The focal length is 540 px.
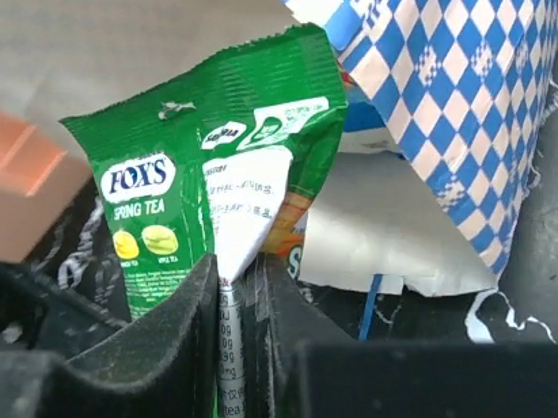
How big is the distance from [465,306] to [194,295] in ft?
0.858

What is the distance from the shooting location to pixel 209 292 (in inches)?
4.42

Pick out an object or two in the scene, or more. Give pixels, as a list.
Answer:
- green snack packet [202,198]
- paper bag [470,35]

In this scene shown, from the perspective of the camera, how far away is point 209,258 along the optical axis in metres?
0.134

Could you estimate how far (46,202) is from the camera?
49.1 cm

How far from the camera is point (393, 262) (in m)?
0.351

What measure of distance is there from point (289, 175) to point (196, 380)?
5.8 centimetres

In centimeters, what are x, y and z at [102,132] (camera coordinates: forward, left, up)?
(19.1, 6.4, 2.8)

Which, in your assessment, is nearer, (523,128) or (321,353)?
(321,353)

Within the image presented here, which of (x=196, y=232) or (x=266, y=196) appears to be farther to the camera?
(x=196, y=232)

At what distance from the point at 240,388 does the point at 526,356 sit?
0.092m

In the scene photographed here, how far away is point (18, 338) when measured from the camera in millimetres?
502

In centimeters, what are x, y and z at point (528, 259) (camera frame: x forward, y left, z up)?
(31.8, -14.8, -3.0)

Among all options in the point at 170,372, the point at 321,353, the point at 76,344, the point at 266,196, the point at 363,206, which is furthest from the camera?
the point at 76,344

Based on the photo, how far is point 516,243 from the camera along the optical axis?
0.323 m

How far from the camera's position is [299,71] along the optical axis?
13.6cm

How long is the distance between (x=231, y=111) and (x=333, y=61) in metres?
0.035

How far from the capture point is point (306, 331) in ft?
0.289
